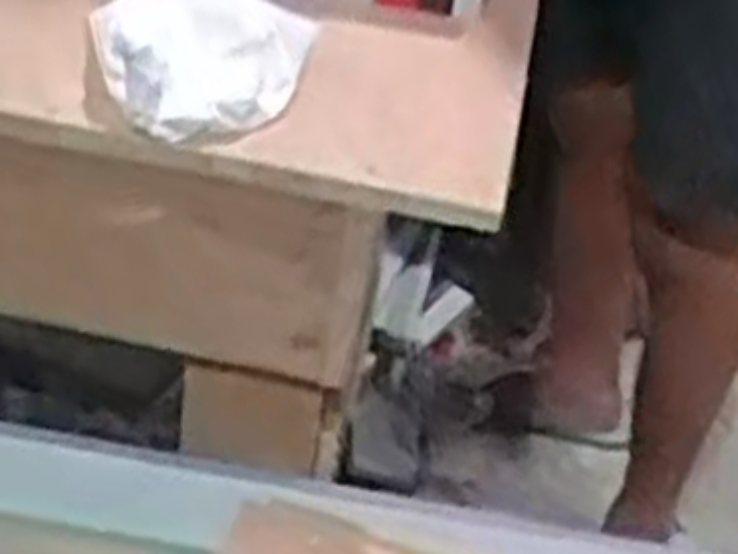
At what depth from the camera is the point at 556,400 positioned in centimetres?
167.7

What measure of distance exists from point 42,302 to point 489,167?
0.307 meters

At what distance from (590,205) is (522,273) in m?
0.228

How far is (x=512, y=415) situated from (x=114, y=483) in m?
0.657

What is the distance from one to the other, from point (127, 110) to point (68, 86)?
0.781 feet

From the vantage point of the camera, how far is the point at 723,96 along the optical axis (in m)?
1.285

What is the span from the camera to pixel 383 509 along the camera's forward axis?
117.7cm

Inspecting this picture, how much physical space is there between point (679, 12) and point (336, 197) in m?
0.390

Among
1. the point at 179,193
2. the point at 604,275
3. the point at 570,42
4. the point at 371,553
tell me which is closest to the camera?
the point at 179,193

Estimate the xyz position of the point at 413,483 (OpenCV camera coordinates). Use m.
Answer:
(0.048, 0.222, 1.692)

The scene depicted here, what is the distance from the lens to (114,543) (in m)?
1.181

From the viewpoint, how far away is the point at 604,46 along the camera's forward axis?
1.252 m

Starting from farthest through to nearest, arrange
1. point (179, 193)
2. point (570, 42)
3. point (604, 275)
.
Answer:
point (604, 275)
point (570, 42)
point (179, 193)

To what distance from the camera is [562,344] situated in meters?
1.677

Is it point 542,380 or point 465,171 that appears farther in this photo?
point 542,380

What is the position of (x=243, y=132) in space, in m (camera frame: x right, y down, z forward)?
(-0.076, -0.087, 0.940)

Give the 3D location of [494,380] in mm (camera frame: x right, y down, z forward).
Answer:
(137, 113, 1734)

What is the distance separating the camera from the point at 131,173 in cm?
94.0

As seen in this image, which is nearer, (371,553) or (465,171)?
(465,171)

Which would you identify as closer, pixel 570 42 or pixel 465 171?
pixel 465 171

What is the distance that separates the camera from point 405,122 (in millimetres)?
978

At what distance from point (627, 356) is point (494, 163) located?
29.87 inches

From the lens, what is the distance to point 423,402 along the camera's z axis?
66.93 inches
